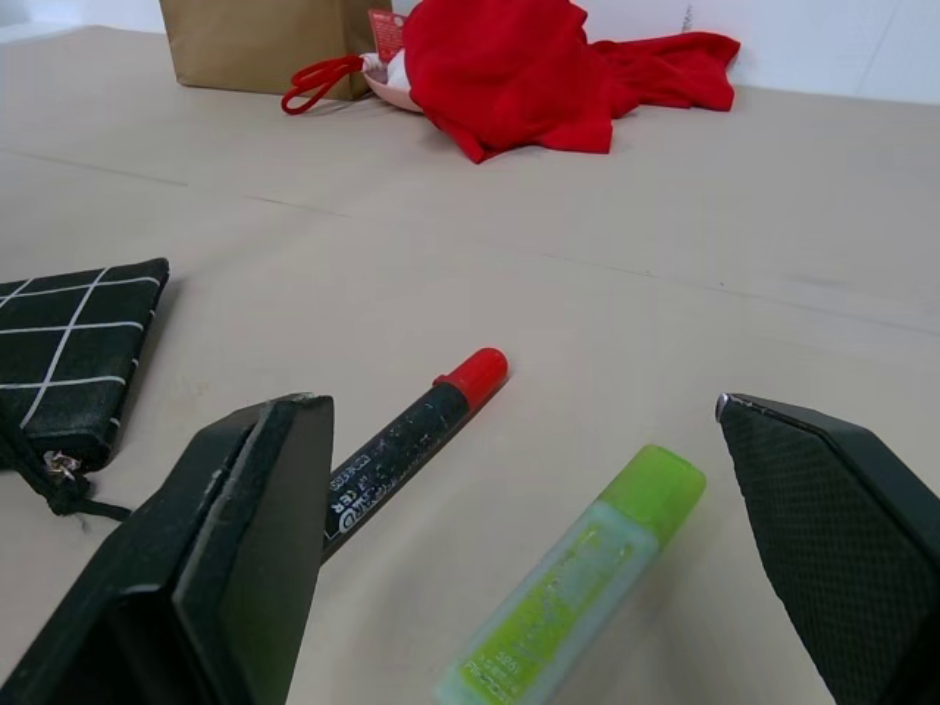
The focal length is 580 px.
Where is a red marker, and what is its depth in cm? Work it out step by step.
Location: (413, 438)
Opposite edges: (384, 427), (422, 466)
Apparent size = √((422 - 384)² + (466 - 427)²) = 54 px
Actual size ≈ 1.9 cm
Distance = focal length × actual size / apparent size = 580 × 1.9 / 54 = 20.4 cm
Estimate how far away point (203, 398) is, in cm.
24.4
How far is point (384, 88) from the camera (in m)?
0.56
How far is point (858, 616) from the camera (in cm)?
6.6
